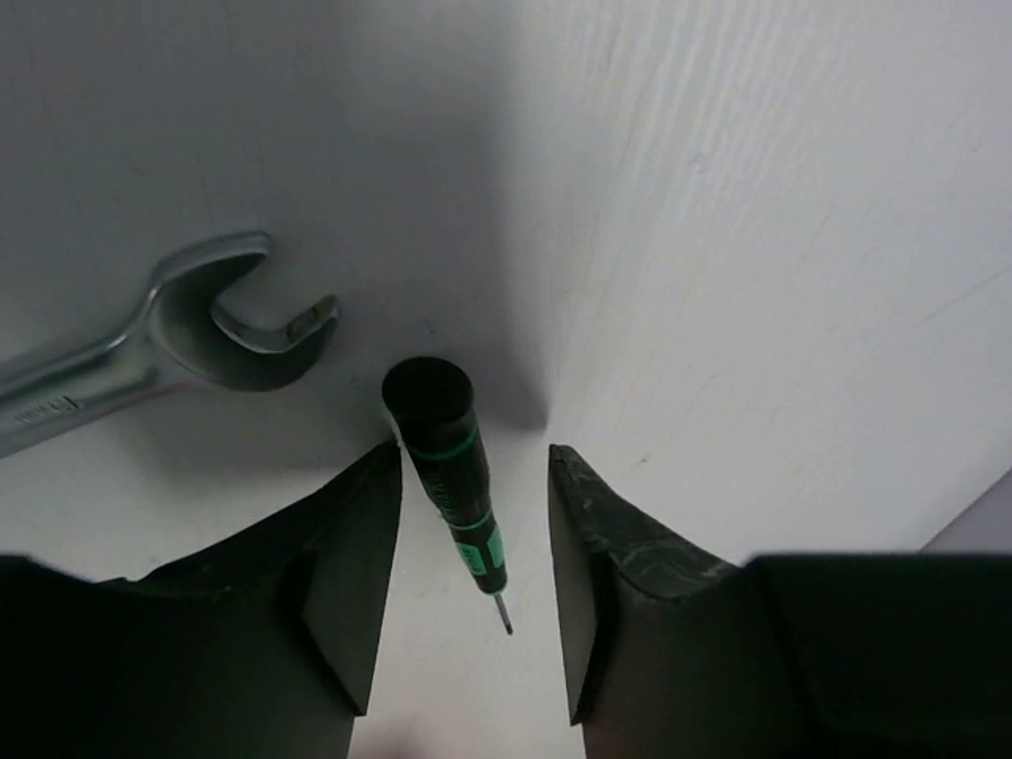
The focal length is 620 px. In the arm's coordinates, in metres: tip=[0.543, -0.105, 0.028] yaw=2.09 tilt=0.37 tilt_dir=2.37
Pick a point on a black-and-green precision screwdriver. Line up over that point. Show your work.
Black-and-green precision screwdriver: pixel (427, 391)
Spot straight below the gripper: (471, 455)
Offset right in the image ≈ -0.009 m
Offset up in the image ≈ 0.026 m
Image right, in the arm's axes = (cos(yaw), sin(yaw)) = (cos(2.09), sin(2.09)) = (-0.496, 0.868)
Image up, in the arm's axes = (-sin(yaw), cos(yaw)) = (-0.868, -0.496)
Move = offset right × image right + offset up × image up = -0.009 × (-0.496, 0.868) + 0.026 × (-0.868, -0.496) = (-0.018, -0.021) m
Goal = tip + move = (0.543, -0.105) + (-0.018, -0.021) = (0.525, -0.126) m
Length of the move = √((-0.018)² + (-0.021)²) = 0.028 m
Already lined up (within 0.02 m)? 0.028 ≥ 0.02, so no
